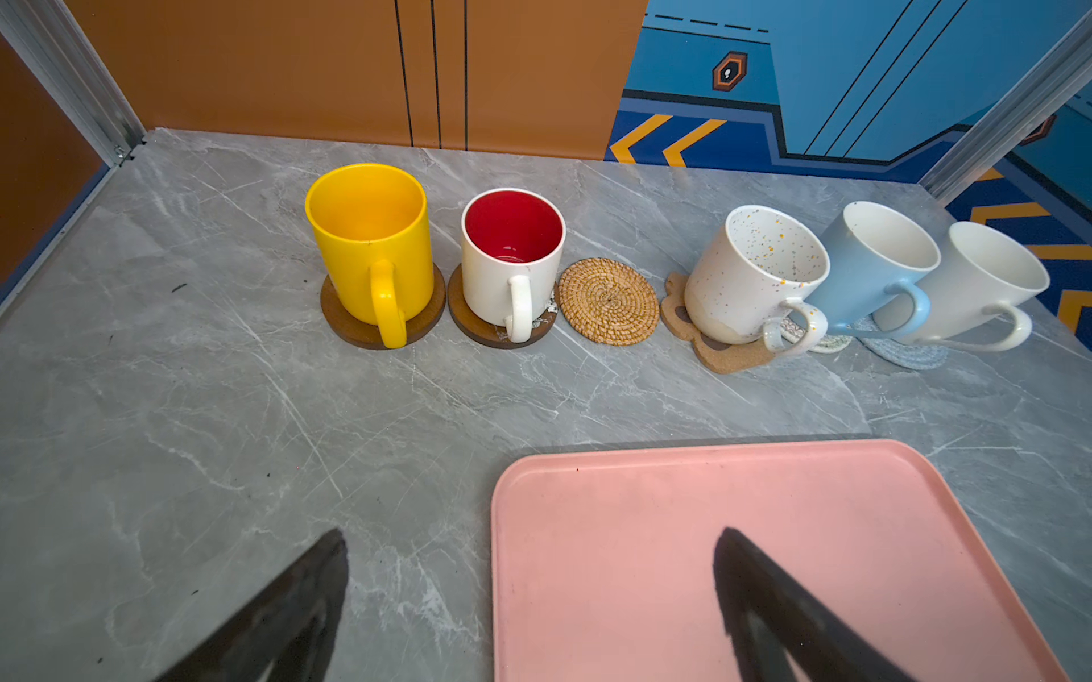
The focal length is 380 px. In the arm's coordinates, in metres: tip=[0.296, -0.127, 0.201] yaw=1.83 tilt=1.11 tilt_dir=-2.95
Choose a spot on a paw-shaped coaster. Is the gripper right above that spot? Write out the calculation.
Paw-shaped coaster: pixel (729, 357)
Where the gripper would land: (483, 606)
Error right in the picture ≈ 0.225 m
Error up in the picture ≈ 0.189 m
Picture right, in the arm's axes = (cos(yaw), sin(yaw)) = (cos(1.83), sin(1.83)) = (-0.256, 0.967)
Picture up, in the arm's axes = (-sin(yaw), cos(yaw)) = (-0.967, -0.256)
Move = error right × picture right + error up × picture up = 0.225 × (-0.256, 0.967) + 0.189 × (-0.967, -0.256) = (-0.240, 0.169) m
New position = tip + move = (0.296, -0.127) + (-0.240, 0.169) = (0.056, 0.042) m
Length of the move = √((-0.240)² + 0.169²) = 0.294 m
Lined up (within 0.02 m)? 0.294 ≥ 0.02, so no
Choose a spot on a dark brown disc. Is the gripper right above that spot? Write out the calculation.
Dark brown disc: pixel (346, 334)
Where the gripper would land: (483, 606)
Error right in the picture ≈ -0.128 m
Error up in the picture ≈ 0.179 m
Picture right, in the arm's axes = (cos(yaw), sin(yaw)) = (cos(1.83), sin(1.83)) = (-0.256, 0.967)
Picture up, in the arm's axes = (-sin(yaw), cos(yaw)) = (-0.967, -0.256)
Move = error right × picture right + error up × picture up = -0.128 × (-0.256, 0.967) + 0.179 × (-0.967, -0.256) = (-0.140, -0.170) m
New position = tip + move = (0.296, -0.127) + (-0.140, -0.170) = (0.156, -0.297) m
Length of the move = √((-0.140)² + (-0.170)²) = 0.220 m
Lined up (within 0.02 m)? 0.220 ≥ 0.02, so no
